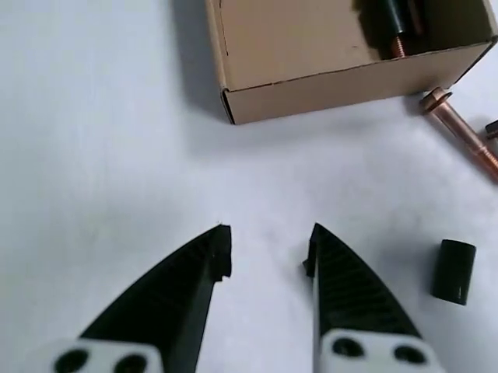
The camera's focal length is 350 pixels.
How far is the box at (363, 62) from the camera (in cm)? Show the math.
True span ~ 15.2 cm
Endpoints: (215, 62), (476, 62)
Apparent span = 476 - 215 = 261 px
Distance = focal length * true span / apparent span = 350 * 15.2 / 261 = 20.4 cm
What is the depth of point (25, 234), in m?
0.239
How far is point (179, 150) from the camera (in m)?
0.243
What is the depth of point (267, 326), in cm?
21.2
